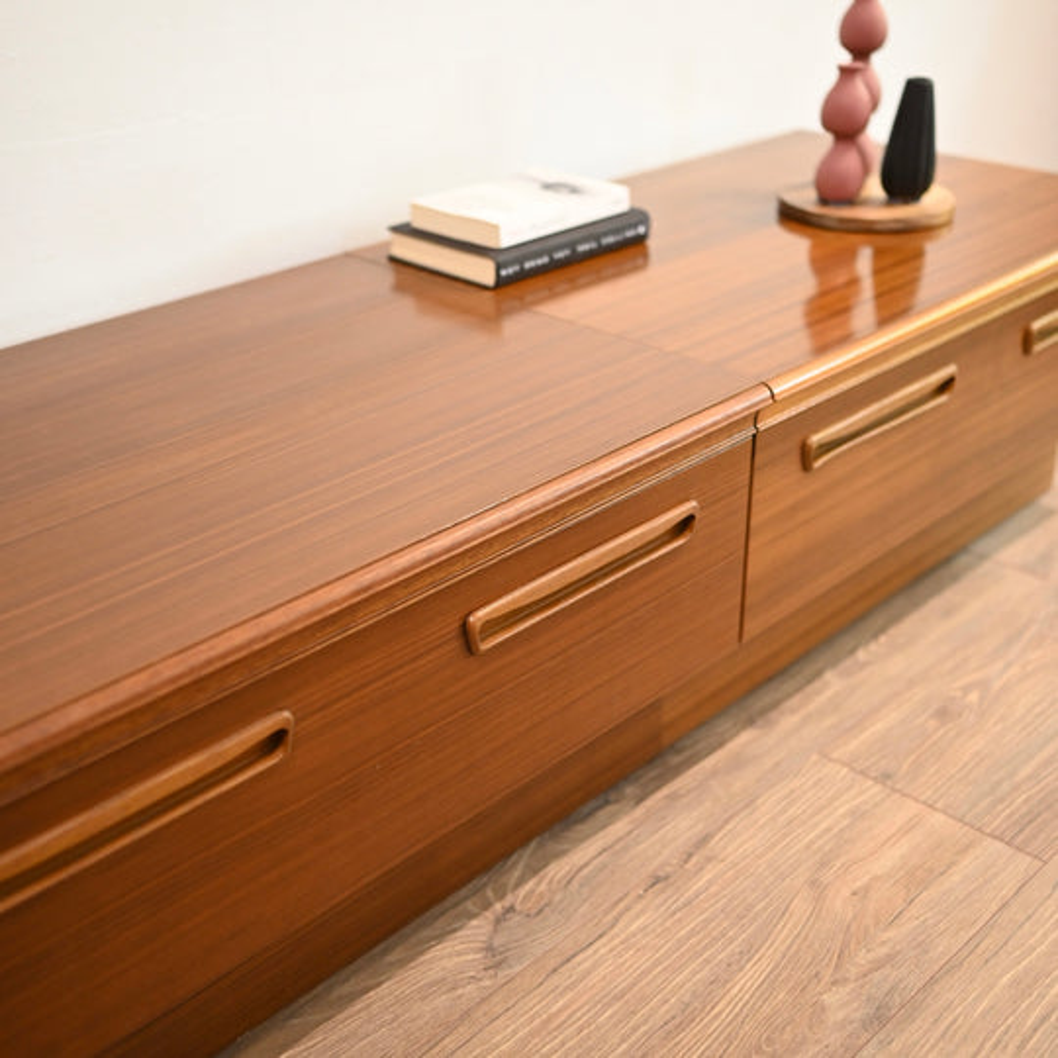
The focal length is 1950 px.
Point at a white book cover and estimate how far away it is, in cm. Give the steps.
Pixel: (518, 206)
Edges: (410, 218), (629, 196)
Span in the image = √((629 - 410)² + (218 - 196)²) = 220 px
True span ≈ 21.4 cm
Depth = focal length · true span / span in the image = 1950 · 21.4 / 220 = 189.7 cm
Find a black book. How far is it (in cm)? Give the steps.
Pixel: (520, 253)
Edges: (394, 259), (645, 238)
Span in the image = √((645 - 394)² + (259 - 238)²) = 252 px
True span ≈ 24.2 cm
Depth = focal length · true span / span in the image = 1950 · 24.2 / 252 = 187.3 cm
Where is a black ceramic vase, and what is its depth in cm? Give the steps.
Pixel: (912, 144)
Edges: (904, 200), (919, 77)
Span in the image = √((919 - 904)² + (200 - 77)²) = 124 px
True span ≈ 12.7 cm
Depth = focal length · true span / span in the image = 1950 · 12.7 / 124 = 199.7 cm
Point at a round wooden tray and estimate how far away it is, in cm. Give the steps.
Pixel: (870, 210)
Edges: (780, 208), (953, 210)
Span in the image = √((953 - 780)² + (210 - 208)²) = 173 px
True span ≈ 17.5 cm
Depth = focal length · true span / span in the image = 1950 · 17.5 / 173 = 197.3 cm
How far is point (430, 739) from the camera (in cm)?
153.4
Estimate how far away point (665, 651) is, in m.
1.707
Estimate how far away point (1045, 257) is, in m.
1.883
